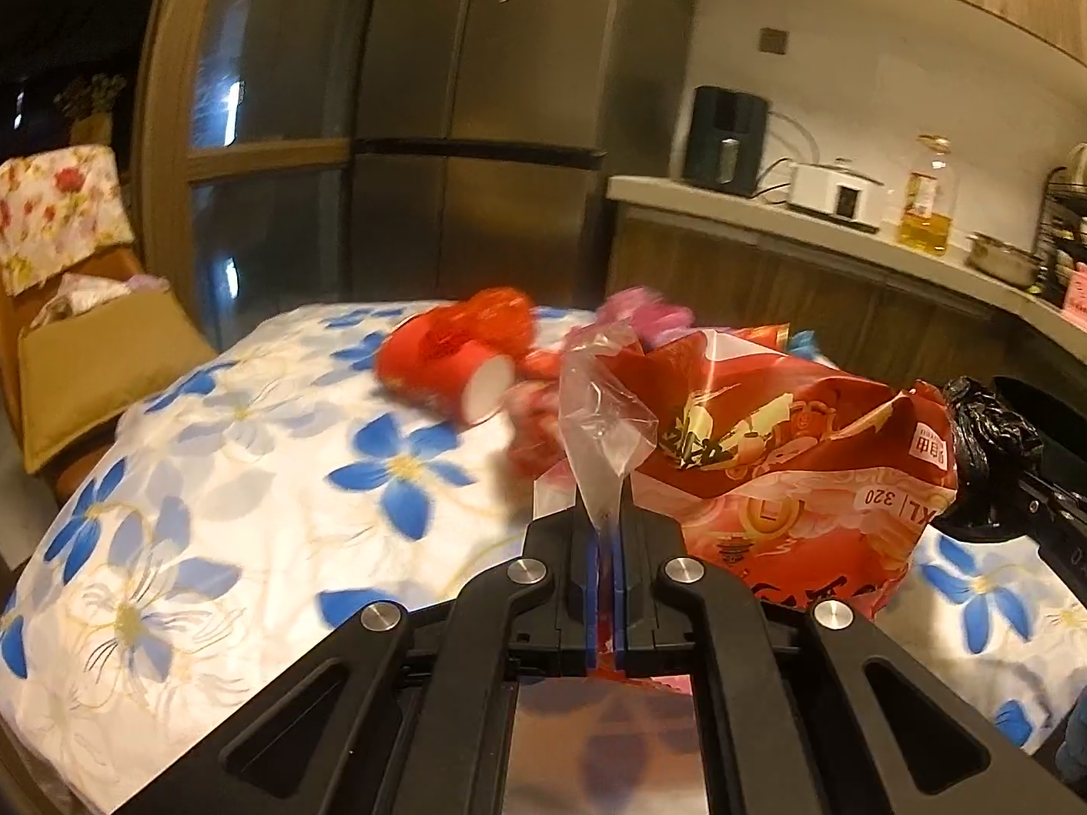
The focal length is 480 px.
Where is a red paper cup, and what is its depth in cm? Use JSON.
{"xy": [437, 368], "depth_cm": 31.3}
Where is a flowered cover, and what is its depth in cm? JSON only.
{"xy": [270, 496], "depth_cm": 20.9}
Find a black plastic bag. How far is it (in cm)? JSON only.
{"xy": [998, 444], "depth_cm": 16.7}
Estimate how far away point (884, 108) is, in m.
1.160
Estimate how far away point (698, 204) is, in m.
0.959
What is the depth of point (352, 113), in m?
1.068
